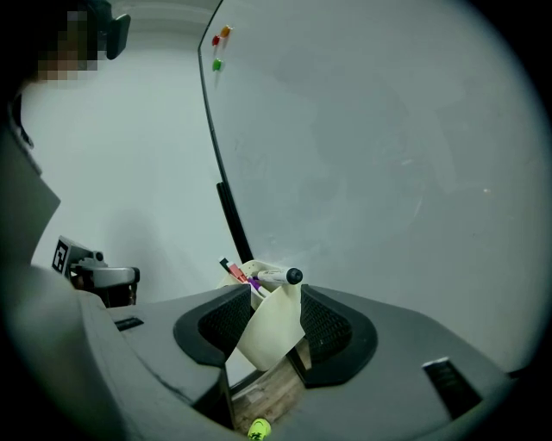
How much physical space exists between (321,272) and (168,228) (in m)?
0.658

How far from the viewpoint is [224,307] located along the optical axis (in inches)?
2.51

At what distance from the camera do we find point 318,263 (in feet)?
0.419

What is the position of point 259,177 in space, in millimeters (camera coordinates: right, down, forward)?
(-22, -52, 161)

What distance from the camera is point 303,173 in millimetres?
111

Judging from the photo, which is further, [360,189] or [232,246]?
[232,246]

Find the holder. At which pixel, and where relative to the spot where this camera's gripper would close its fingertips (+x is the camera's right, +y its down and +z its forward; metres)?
[272,327], offset (0.002, 0.070, 0.014)

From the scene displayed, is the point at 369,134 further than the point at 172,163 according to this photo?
No

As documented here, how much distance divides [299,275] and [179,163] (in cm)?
76.8

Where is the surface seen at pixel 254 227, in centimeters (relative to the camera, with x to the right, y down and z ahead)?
(-3.6, 1.5, 20.9)

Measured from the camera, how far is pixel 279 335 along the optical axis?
12.4 cm

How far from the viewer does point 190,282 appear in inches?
20.32

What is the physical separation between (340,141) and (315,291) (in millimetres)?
108

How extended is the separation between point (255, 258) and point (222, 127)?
0.253 metres

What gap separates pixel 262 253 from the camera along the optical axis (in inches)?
8.46

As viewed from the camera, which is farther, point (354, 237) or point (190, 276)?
point (190, 276)

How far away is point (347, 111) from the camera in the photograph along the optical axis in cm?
6.6

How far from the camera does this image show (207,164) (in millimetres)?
655

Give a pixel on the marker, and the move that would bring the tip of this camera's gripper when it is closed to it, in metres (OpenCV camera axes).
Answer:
[278, 277], offset (0.009, 0.013, 0.031)
